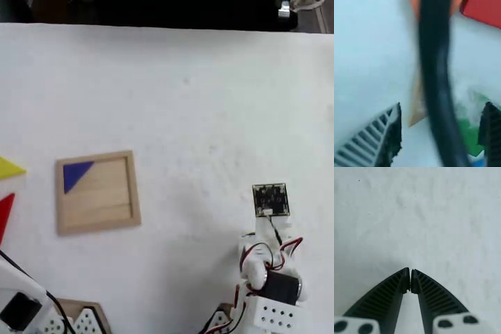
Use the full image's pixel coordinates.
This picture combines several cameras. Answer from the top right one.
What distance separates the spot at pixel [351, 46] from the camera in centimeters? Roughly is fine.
Somewhere near 15 centimetres.
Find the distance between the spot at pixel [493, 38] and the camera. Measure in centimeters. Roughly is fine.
Depth: 15 centimetres.
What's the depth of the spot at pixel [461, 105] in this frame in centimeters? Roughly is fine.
Its depth is about 17 centimetres.
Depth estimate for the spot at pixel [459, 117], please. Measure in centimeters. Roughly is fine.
18 centimetres.
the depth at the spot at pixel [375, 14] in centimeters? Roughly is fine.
Approximately 14 centimetres.
